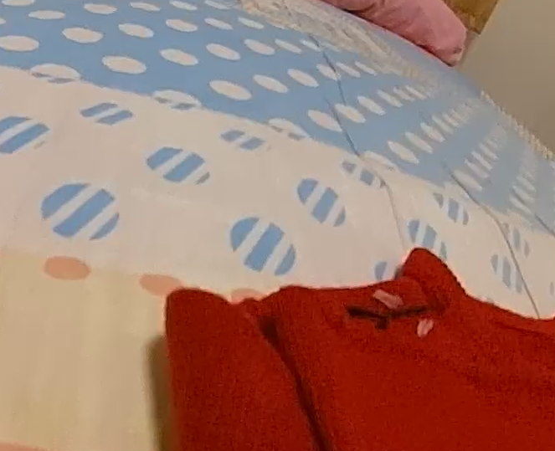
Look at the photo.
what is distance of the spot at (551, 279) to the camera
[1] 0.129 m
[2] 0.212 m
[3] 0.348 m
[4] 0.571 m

[3] 0.348 m

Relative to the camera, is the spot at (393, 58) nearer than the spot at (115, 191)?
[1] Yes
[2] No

[2] No

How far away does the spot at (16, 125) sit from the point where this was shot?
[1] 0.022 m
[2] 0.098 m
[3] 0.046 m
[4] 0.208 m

[4] 0.208 m

